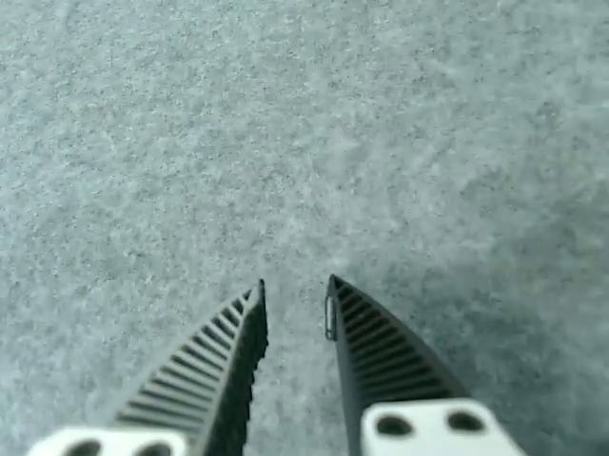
(1) Let me check the distance from the surface at column 185, row 417 to the surface at column 223, row 224.
Solution: about 11.5 cm
(2) The surface at column 69, row 59 is how far from the camera?
Solution: about 23.7 cm
(3) I need to know which of the surface at column 402, row 193 and the surface at column 577, row 332 is farther from the camera.
Solution: the surface at column 402, row 193
(4) In this photo, does the surface at column 223, row 224 lie less than 42 cm from the point the shot was taken from?
Solution: yes
(5) How far does the surface at column 480, row 247 lie from the point of view of this shot?
Solution: about 17.1 cm
(6) How far from the camera would you say the surface at column 295, row 410 is?
Solution: about 16.0 cm
(7) Would the surface at column 185, row 417 be more than 5.6 cm from the camera in this shot?
Solution: yes
(8) How far apart, point to point, are the surface at column 402, row 193 and the surface at column 577, row 332?
Solution: about 8.1 cm
